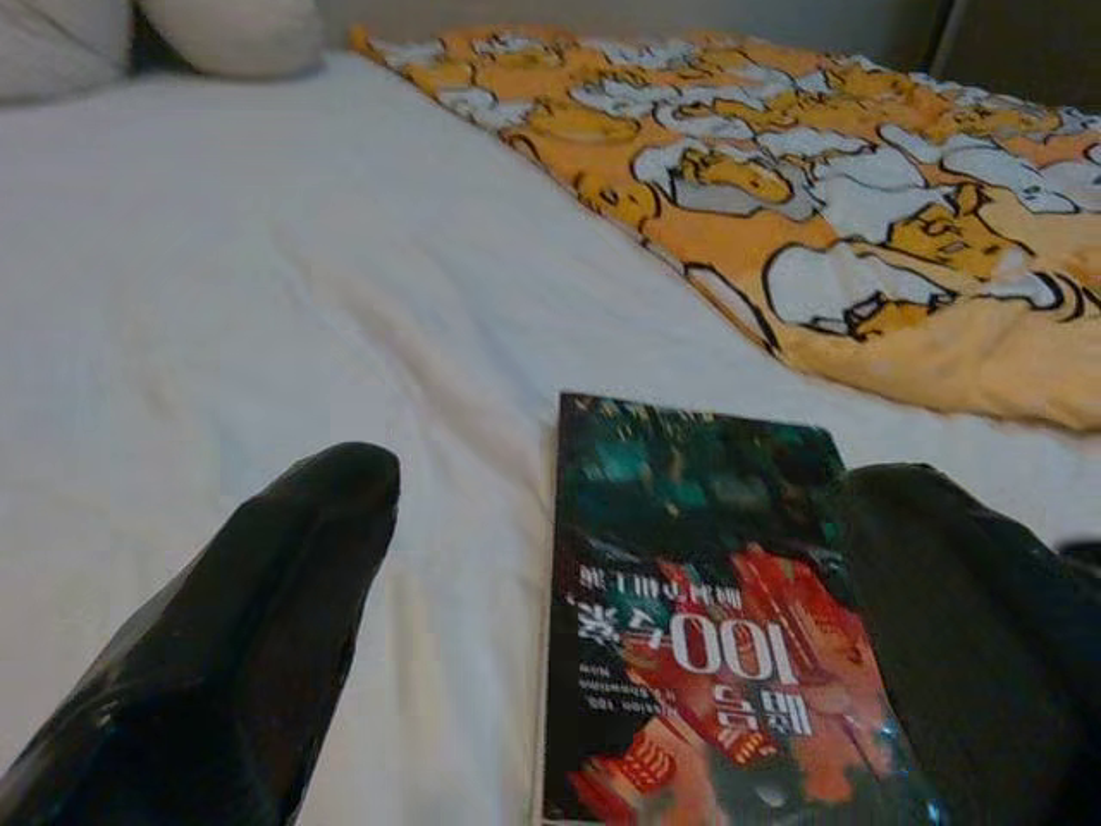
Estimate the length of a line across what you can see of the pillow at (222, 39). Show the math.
Physical span ≈ 17.8 cm
Opposite edges: (166, 39), (320, 39)
Span in the image = 320 - 166 = 154 px
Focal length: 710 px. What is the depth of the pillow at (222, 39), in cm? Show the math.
Depth = focal length · physical span / span in the image = 710 · 17.8 / 154 = 82.1 cm
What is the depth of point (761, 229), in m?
0.56
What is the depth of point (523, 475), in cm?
33.5
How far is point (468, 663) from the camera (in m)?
0.25
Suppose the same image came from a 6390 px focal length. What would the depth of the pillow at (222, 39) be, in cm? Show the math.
Depth = focal length · physical span / span in the image = 6390 · 17.8 / 154 = 738.6 cm
